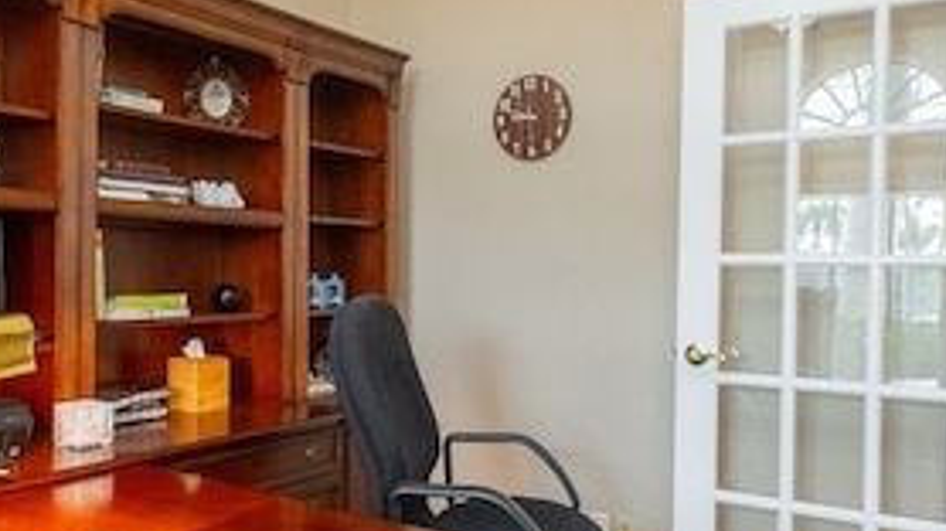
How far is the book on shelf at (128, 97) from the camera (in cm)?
251.4
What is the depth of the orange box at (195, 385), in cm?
274.2
